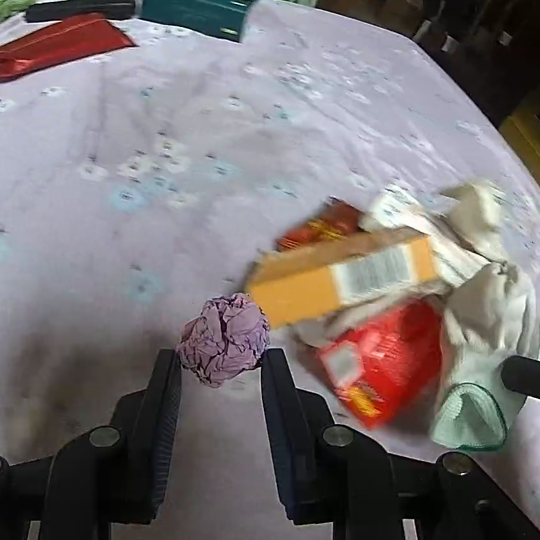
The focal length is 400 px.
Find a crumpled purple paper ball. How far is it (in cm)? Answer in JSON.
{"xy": [224, 349], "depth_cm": 11.6}
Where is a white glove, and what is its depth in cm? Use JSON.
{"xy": [492, 320], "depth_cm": 16.1}
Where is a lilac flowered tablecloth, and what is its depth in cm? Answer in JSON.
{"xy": [70, 230], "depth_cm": 24.8}
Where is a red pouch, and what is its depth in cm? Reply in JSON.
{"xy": [57, 49], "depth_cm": 35.5}
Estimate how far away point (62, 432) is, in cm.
17.8
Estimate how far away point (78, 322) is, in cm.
21.5
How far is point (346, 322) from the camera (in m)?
0.202
